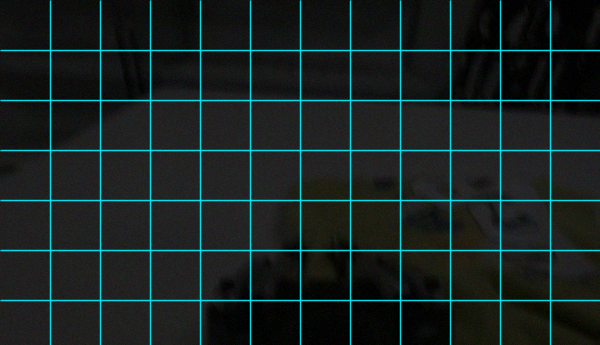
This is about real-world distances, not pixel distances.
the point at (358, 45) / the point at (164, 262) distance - 50.7 inches
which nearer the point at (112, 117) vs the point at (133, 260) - The point at (133, 260)
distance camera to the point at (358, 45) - 50.8 inches
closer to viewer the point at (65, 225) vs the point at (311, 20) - The point at (65, 225)
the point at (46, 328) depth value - 6.3 inches
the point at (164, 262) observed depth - 7.9 inches
